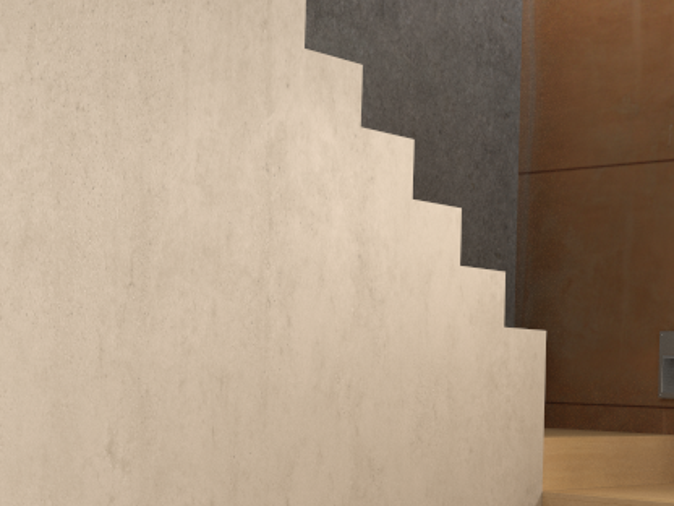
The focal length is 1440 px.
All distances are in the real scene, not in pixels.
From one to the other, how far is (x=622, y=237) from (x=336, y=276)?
2.13 metres

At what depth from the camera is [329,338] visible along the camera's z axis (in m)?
4.03

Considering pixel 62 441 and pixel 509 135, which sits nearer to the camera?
pixel 62 441

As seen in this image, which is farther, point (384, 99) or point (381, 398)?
point (384, 99)

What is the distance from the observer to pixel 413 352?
4.32 metres

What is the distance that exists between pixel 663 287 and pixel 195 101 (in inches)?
105

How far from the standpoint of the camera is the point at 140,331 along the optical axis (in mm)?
3497

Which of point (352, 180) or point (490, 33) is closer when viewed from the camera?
point (352, 180)

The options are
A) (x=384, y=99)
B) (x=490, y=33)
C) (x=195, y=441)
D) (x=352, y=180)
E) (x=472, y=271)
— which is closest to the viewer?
(x=195, y=441)

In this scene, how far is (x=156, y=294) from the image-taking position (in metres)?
3.54

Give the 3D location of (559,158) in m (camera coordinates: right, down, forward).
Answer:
(0.93, -0.39, 6.08)

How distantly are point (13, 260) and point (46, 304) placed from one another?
133 millimetres

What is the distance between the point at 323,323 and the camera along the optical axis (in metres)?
4.01

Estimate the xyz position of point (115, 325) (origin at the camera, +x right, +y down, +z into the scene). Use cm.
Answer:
(-53, 17, 344)

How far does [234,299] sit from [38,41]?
861mm

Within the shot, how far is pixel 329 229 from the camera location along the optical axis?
405 centimetres

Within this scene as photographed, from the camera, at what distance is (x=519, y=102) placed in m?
6.23

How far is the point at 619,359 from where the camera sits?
5809 mm

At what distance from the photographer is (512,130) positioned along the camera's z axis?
6.19 metres

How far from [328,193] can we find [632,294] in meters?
2.15

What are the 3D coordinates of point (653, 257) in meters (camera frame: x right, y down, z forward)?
(1.25, 0.02, 5.75)

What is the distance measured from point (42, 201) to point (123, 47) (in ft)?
1.51

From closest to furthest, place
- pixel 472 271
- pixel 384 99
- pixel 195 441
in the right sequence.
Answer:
pixel 195 441 → pixel 472 271 → pixel 384 99
